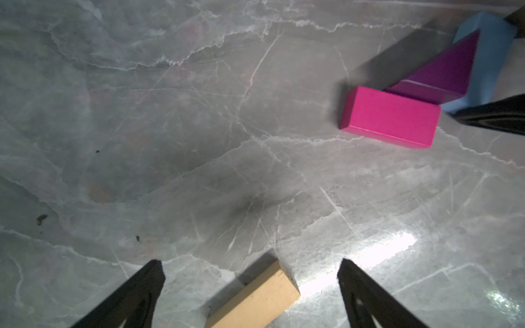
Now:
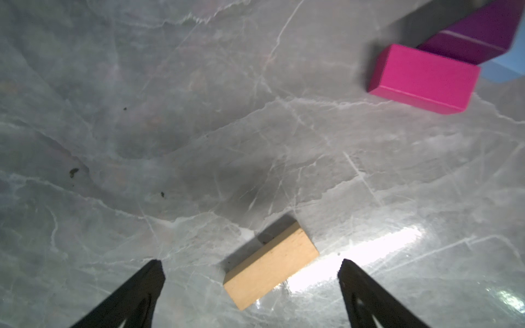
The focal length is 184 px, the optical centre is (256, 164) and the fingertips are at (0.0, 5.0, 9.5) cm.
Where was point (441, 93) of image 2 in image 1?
[407, 131]
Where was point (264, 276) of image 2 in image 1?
[246, 322]
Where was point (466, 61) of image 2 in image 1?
[429, 102]
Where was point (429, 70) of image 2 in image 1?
[395, 111]
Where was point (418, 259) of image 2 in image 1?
[399, 292]
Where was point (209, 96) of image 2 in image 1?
[184, 136]
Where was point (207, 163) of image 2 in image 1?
[184, 204]
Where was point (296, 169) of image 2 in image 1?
[275, 206]
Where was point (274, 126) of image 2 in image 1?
[251, 164]
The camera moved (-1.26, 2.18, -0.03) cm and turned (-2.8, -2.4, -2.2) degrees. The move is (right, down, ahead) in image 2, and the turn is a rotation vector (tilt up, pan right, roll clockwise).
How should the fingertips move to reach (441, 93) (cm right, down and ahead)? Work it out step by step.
In image 1: (407, 131)
Lens distortion: small
With the camera's turn undone = (407, 131) rotated by (2.8, 2.4, 2.2) degrees = (423, 127)
Parallax in y = 127 − 93 = 34 px
Pixels from centre = 127 − 164 = -37 px
Depth = (focal length × move down − pixels from centre × move ahead) / parallax = (184 × 2.18 − (-37) × (-0.03)) / 34 = (401.12 − 1.11) / 34 = 400.01 / 34 = 11.8 cm
Right of the camera ≈ 11.9 cm
Down from the camera ≈ -4.3 cm
From the fingertips = (right, down, depth) − fingertips = (11.9, -4.3, 11.8) − (0.0, 5.0, 9.5) = (11.9, -9.3, 2.3) cm
Would the fingertips close on that exact spot? no
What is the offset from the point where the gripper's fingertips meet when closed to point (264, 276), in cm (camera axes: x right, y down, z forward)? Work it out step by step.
In image 1: (246, 322)
Lens distortion: small
With the camera's turn undone = (246, 322) rotated by (2.8, 2.4, 2.2) degrees = (248, 306)
Parallax in y = 306 − 276 = 30 px
Pixels from centre = 306 − 164 = 142 px
Depth = (focal length × move down − pixels from centre × move ahead) / parallax = (184 × 2.18 − 142 × (-0.03)) / 30 = (401.12 − (-4.26)) / 30 = 405.38 / 30 = 13.5 cm
Right of the camera ≈ 0.6 cm
Down from the camera ≈ 7.7 cm
From the fingertips = (right, down, depth) − fingertips = (0.6, 7.7, 13.5) − (0.0, 5.0, 9.5) = (0.6, 2.7, 4.0) cm
Would the fingertips close on that exact spot? no
